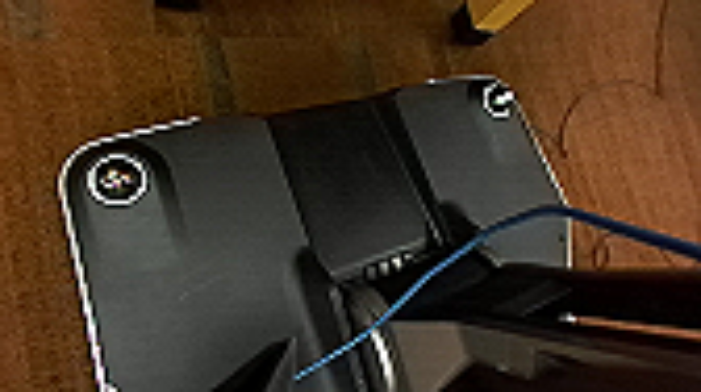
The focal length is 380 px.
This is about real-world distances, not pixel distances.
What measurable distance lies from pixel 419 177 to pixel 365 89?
40.0 cm

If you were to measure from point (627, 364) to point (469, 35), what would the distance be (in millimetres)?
930

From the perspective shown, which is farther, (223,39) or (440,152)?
(223,39)

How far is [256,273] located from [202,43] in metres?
0.533

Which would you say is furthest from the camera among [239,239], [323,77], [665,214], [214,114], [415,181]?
[665,214]

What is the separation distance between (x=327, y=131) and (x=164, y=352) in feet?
1.100

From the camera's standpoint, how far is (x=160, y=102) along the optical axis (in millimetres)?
689

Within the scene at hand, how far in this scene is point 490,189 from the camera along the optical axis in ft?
1.837

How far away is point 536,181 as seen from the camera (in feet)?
1.963

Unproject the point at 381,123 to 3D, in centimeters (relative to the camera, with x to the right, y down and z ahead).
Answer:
(4.8, -11.1, 56.9)

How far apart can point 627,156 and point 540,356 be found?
125.1cm

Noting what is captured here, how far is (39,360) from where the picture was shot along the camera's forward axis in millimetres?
555

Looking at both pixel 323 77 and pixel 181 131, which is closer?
pixel 181 131

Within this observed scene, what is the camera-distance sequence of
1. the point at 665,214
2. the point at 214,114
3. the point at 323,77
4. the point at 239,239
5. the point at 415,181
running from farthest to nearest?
the point at 665,214 > the point at 323,77 > the point at 214,114 > the point at 415,181 > the point at 239,239

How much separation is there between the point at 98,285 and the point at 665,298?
0.464 metres

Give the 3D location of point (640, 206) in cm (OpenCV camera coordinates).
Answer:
(89.3, 3.0, 116.3)

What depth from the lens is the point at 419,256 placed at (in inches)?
20.15

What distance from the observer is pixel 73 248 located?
373 millimetres

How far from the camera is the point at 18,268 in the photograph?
56.6 centimetres

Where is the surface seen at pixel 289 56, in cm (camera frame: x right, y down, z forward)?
(-12.7, -29.9, 80.6)

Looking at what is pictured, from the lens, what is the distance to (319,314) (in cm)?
39.6

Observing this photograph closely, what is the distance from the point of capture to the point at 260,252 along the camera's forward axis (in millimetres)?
423

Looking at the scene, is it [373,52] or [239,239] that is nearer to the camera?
[239,239]
